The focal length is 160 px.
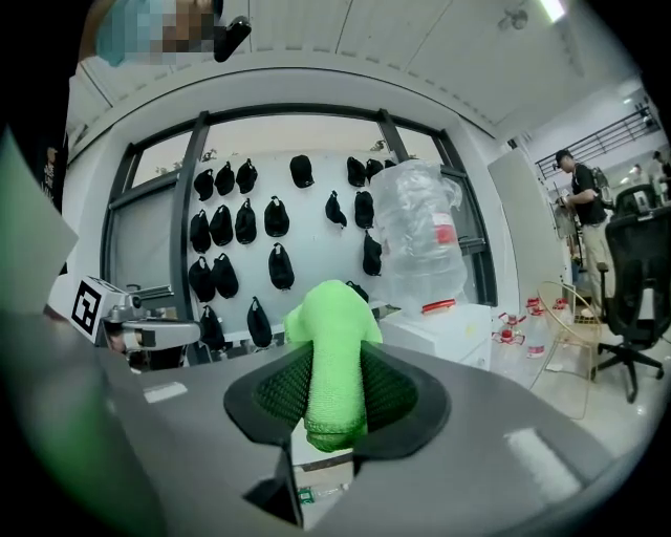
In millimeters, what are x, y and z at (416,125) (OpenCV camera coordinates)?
(919, -1617, 1358)

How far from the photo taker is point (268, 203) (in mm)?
940

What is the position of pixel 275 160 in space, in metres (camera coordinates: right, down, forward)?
(-0.447, -0.752, 0.981)

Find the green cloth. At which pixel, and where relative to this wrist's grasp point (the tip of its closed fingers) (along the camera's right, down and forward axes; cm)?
[336, 347], offset (0.6, -0.3, -1.7)

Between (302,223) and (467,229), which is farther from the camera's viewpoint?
(467,229)

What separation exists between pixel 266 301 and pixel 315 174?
0.913 m

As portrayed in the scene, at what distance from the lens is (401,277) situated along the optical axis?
466 millimetres

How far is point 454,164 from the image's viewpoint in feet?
4.659

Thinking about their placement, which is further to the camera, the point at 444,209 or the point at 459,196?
the point at 459,196

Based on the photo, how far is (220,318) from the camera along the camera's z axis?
807 mm

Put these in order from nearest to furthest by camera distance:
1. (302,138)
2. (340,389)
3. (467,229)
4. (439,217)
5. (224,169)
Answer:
(340,389) < (439,217) < (224,169) < (302,138) < (467,229)

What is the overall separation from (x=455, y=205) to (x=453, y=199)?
21mm

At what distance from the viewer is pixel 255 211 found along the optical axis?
919mm

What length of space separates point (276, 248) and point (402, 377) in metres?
0.947

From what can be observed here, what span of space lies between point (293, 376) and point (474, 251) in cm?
182.1

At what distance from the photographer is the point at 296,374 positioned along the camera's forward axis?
0.075m

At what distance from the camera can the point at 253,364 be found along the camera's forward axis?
0.063 meters

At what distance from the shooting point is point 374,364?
0.268ft
